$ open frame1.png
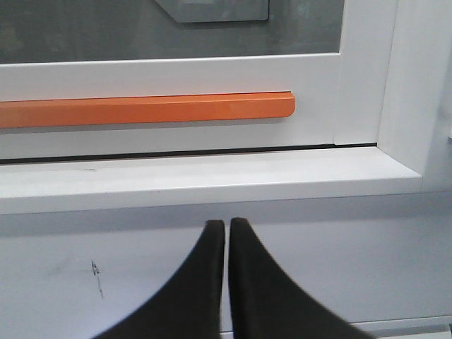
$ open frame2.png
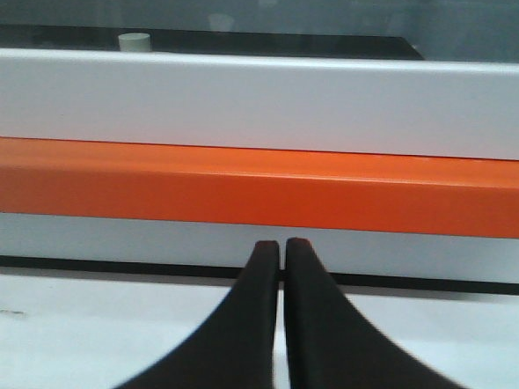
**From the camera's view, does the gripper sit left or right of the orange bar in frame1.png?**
right

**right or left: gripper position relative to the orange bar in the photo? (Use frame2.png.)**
left

